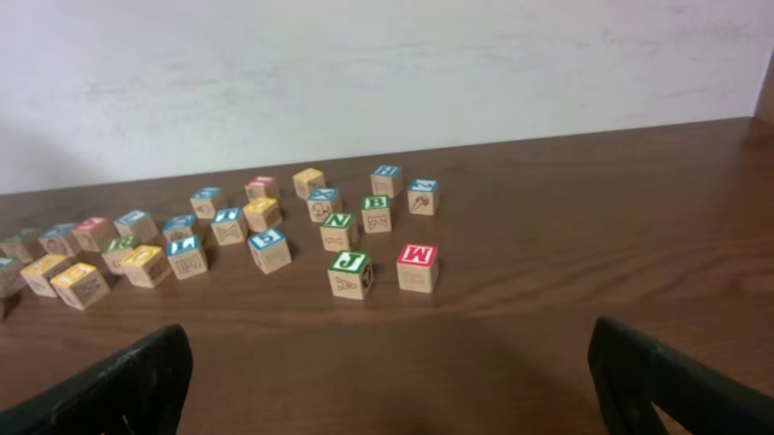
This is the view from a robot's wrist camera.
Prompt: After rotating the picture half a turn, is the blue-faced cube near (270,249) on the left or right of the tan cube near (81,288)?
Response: Left.

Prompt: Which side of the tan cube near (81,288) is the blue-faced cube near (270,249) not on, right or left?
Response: Left.

